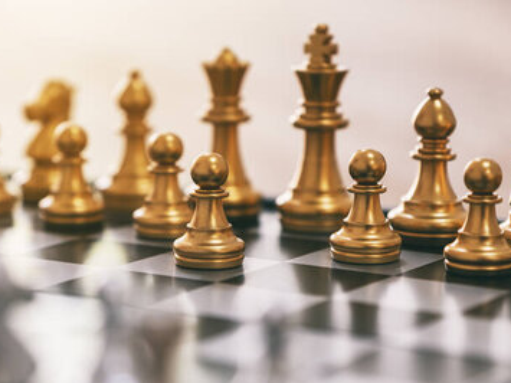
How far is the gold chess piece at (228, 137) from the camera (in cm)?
73.0
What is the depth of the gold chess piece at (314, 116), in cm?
71.0
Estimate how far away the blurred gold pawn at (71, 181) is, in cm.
72.0
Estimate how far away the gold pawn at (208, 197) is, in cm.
65.7
